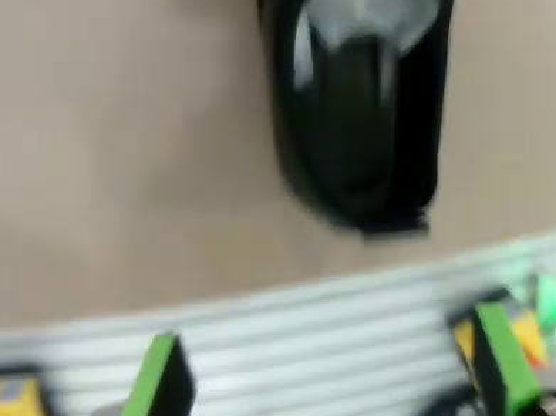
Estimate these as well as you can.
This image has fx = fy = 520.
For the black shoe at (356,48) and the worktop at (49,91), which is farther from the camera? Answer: worktop
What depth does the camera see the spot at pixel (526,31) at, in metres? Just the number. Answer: 0.268
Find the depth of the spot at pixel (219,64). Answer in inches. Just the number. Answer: 9.9
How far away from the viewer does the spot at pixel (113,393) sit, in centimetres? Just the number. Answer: 47.0
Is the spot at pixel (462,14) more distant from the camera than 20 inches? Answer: No.
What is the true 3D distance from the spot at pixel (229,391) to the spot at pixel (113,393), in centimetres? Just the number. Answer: 11.6
